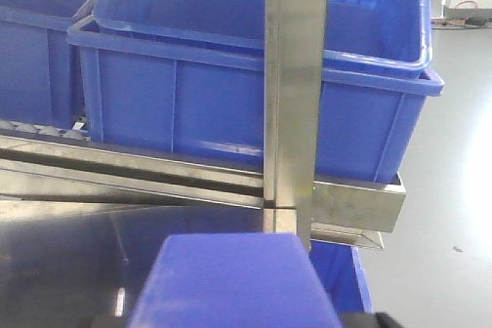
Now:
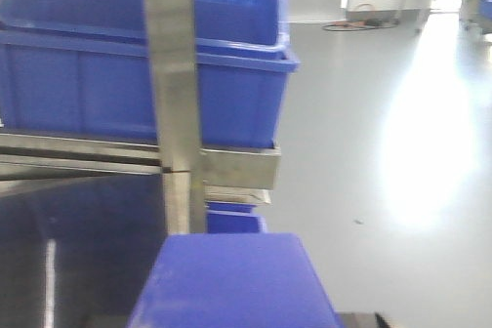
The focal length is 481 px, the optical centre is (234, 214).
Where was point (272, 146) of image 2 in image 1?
[396, 182]
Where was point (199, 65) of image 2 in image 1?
[322, 82]
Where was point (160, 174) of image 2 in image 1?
[261, 208]
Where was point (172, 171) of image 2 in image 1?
[276, 206]
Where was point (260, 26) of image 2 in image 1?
[387, 33]
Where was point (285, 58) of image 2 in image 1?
[425, 77]
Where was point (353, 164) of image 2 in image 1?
[451, 180]
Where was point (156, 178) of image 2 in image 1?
[256, 213]
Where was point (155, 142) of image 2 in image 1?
[259, 168]
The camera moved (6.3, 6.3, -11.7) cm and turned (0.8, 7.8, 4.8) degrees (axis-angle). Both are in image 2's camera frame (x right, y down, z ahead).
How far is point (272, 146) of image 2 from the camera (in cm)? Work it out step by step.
Match in image 1: (396, 182)
Lens distortion: small
Corrected for the turn = (396, 182) rotated by (-0.8, -7.8, -4.8) degrees = (323, 179)
Shift in x = 323 - 272 = 51 px
Pixels from centre = 323 - 234 = 89 px
Depth = (focal length * move right - pixels from centre * move ahead) / shift = (481 * 6.3 - 89 * (-11.7)) / 51 = (3030.3 - (-1041.3)) / 51 = 4071.6 / 51 = 79.8 cm
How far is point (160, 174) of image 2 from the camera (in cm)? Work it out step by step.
Match in image 1: (261, 208)
Lens distortion: small
Corrected for the turn = (261, 208) rotated by (-0.8, -7.8, -4.8) degrees = (195, 215)
Shift in y = 215 - 174 = 41 px
Pixels from centre = 215 - 214 = 1 px
Depth = (focal length * move down - pixels from centre * move ahead) / shift = (481 * 6.3 - 1 * (-11.7)) / 41 = (3030.3 - (-11.7)) / 41 = 3042 / 41 = 74.2 cm
